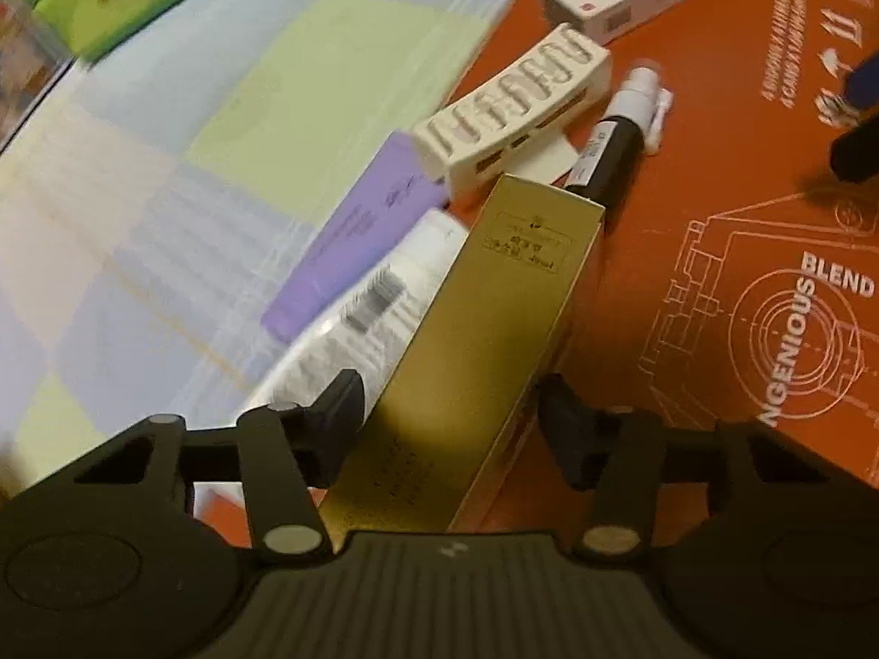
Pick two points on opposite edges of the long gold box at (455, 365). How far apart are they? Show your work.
Real size ~ 3.3 cm
Edges: (411, 341), (525, 403)
Size in the image = sqrt((525 - 411)**2 + (403 - 341)**2) = 130 px
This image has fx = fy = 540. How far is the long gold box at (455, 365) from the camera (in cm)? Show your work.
Depth = focal length * real size / size in the image = 540 * 3.3 / 130 = 13.7 cm
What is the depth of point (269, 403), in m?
0.18
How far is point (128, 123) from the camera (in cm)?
31.4
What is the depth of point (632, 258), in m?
0.21
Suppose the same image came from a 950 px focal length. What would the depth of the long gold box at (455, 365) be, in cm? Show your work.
Depth = focal length * real size / size in the image = 950 * 3.3 / 130 = 24.1 cm
